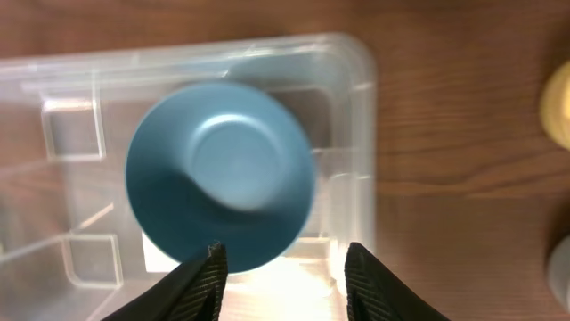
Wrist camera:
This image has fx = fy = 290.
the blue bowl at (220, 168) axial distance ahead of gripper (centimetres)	21.3
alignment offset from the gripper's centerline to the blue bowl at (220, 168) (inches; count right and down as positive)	-2.7, 2.8
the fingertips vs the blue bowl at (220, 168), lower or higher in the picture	lower
